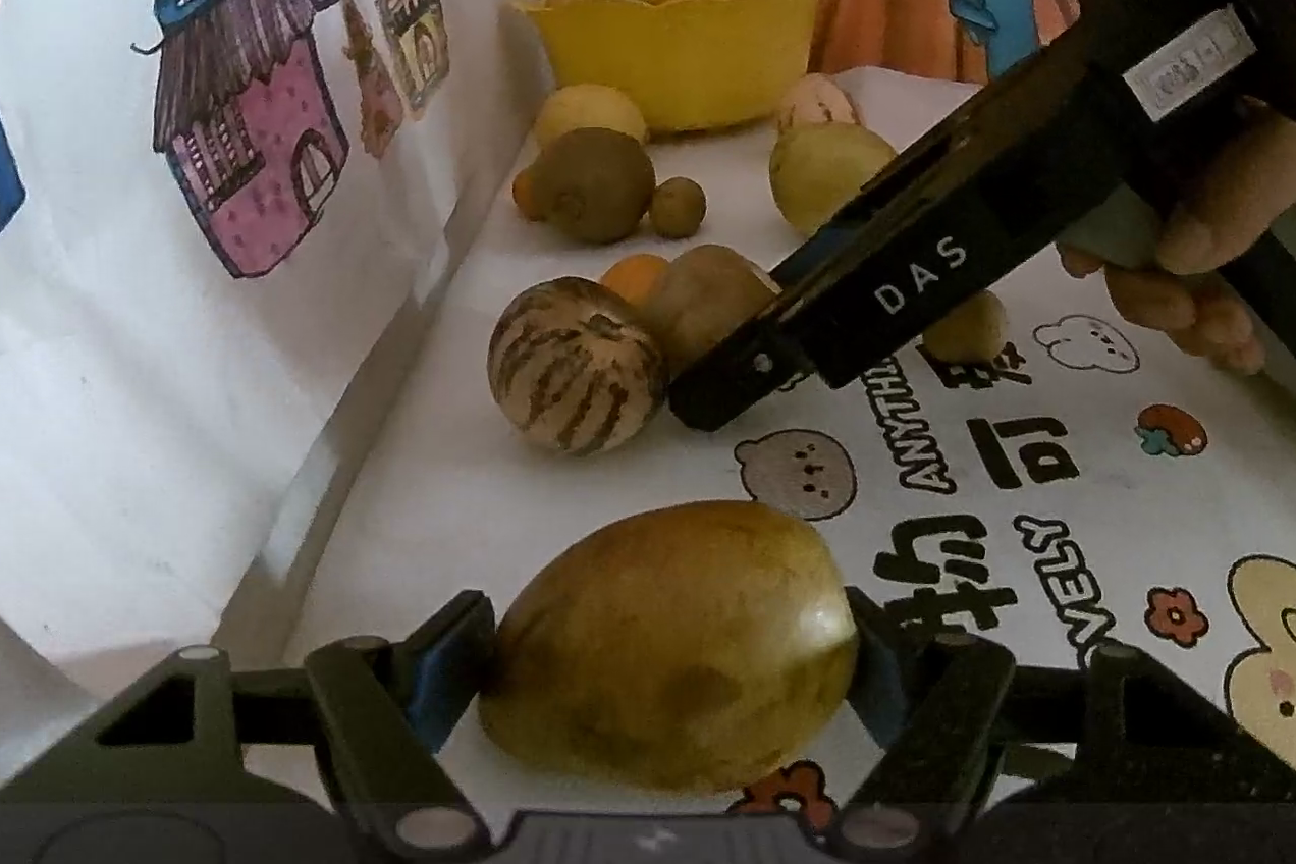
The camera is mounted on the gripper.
Compute the position of the brown kiwi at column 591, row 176 relative to the camera in centimeters. Axis convention: x right, y down, z forward. -> (-2.9, -10.8, 31.8)
